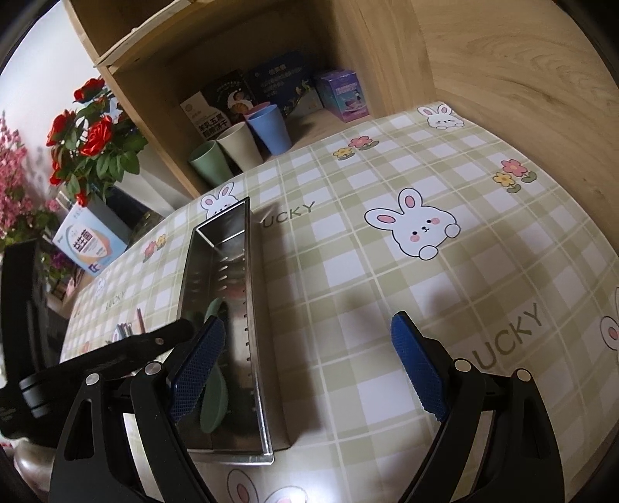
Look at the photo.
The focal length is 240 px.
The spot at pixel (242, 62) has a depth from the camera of 51.1 centimetres.
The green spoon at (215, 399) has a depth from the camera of 17.3 centimetres.
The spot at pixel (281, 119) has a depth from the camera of 44.6 centimetres.
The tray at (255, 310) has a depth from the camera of 19.5 centimetres.
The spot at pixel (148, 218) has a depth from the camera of 65.1 centimetres.
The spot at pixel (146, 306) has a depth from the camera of 32.0 centimetres.
